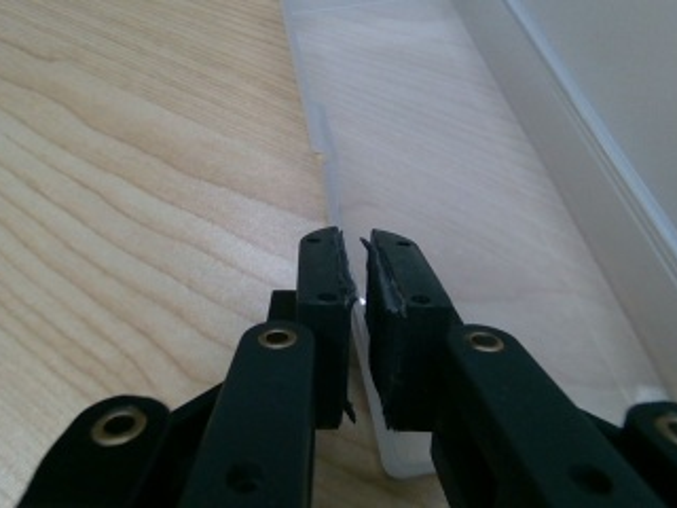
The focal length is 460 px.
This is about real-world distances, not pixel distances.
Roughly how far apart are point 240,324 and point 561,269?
8.2 cm

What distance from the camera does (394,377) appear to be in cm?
7.8

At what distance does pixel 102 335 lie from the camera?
0.114 m

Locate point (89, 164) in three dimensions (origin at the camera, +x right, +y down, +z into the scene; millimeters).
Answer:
(-79, -28, 142)

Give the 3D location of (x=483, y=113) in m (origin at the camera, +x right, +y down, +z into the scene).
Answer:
(0.049, -0.047, 0.157)

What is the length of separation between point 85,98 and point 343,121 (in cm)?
9.1

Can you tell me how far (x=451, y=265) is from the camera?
11.4cm

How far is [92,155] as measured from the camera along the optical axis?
144mm

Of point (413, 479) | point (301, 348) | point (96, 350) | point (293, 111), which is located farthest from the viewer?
point (293, 111)

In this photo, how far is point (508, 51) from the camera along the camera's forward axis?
0.170 metres

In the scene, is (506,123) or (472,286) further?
(506,123)

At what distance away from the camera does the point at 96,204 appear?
134mm

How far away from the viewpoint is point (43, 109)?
154 millimetres

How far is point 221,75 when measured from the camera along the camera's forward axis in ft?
0.534

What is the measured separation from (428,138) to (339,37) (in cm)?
6.1

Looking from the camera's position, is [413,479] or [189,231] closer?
[413,479]

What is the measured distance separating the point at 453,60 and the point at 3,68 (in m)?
0.167
